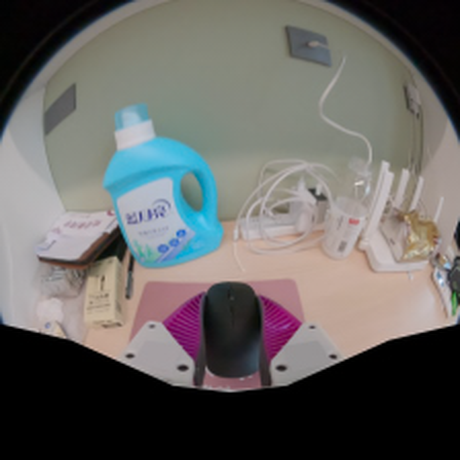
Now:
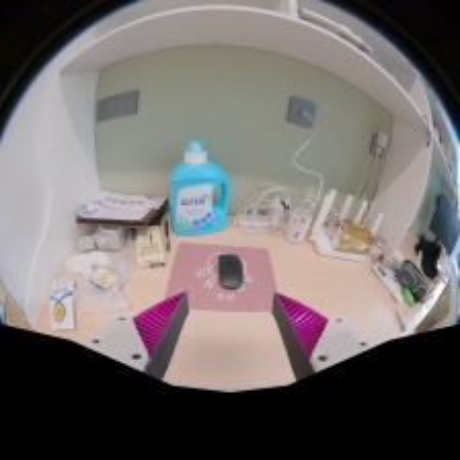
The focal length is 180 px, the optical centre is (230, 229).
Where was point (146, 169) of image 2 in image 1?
[99, 175]
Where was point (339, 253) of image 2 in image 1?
[402, 265]
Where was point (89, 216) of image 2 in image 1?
[42, 254]
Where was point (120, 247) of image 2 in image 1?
[75, 293]
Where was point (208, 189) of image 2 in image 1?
[166, 190]
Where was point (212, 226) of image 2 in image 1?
[194, 249]
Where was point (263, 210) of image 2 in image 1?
[282, 207]
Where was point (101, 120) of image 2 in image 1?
[49, 131]
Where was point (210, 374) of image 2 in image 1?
out of view
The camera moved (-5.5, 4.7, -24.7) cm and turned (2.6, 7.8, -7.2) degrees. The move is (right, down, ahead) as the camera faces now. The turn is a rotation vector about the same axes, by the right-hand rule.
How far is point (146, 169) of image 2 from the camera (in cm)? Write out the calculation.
Match in image 1: (99, 175)
Lens distortion: too large to triangulate
Depth ~ 53.9 cm
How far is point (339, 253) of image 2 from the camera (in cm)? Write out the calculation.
Match in image 1: (402, 265)
Lens distortion: too large to triangulate
Depth ~ 51.1 cm
